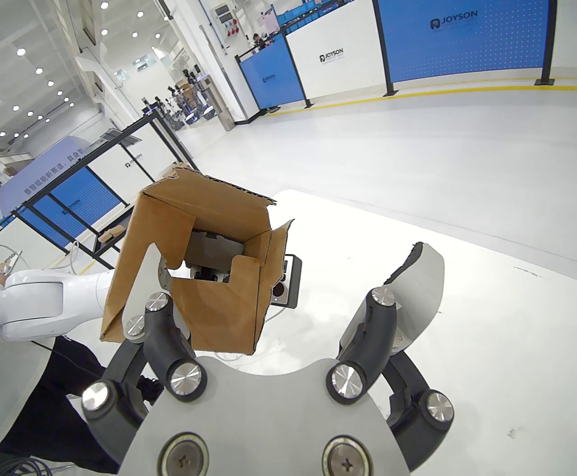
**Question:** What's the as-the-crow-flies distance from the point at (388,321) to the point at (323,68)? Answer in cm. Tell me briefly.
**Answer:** ~342 centimetres

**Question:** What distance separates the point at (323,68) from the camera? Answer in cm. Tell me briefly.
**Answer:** Maybe 269 centimetres.

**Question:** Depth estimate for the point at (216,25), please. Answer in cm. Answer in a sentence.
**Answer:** The depth is 297 centimetres.

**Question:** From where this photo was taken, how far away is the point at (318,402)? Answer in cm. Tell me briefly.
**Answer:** 5 centimetres, roughly.

